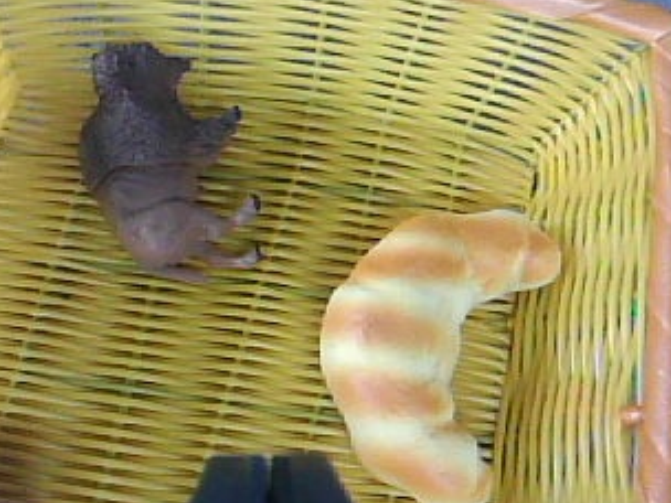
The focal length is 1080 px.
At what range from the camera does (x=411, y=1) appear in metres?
0.40

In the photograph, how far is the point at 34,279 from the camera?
1.316 feet

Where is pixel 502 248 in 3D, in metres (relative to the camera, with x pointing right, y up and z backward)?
(0.059, 0.001, -0.391)

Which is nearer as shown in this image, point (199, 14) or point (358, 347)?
point (358, 347)

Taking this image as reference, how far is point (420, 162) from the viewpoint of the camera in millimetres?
433

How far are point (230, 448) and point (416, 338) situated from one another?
0.08 metres

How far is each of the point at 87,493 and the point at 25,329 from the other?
0.212ft

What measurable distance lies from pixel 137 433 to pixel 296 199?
10.9 centimetres

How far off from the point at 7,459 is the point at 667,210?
24.3 cm

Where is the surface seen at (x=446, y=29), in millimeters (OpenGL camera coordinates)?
(41, 82, -409)

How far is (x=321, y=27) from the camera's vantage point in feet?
1.36

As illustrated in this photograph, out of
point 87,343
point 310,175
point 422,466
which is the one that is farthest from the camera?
point 310,175

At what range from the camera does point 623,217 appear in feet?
1.26

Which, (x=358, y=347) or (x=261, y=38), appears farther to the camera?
(x=261, y=38)

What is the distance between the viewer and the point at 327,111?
1.424ft

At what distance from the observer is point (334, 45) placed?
0.42m

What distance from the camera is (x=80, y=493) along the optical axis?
376 millimetres

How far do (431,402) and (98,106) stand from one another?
0.16m

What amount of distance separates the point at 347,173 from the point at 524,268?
3.18 inches

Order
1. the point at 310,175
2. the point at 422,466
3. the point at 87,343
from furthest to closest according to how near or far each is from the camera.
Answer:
the point at 310,175 > the point at 87,343 > the point at 422,466

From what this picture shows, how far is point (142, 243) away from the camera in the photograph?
15.28 inches

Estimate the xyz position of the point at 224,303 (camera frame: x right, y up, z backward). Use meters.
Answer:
(-0.042, -0.020, -0.407)

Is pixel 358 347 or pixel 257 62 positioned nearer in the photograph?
pixel 358 347
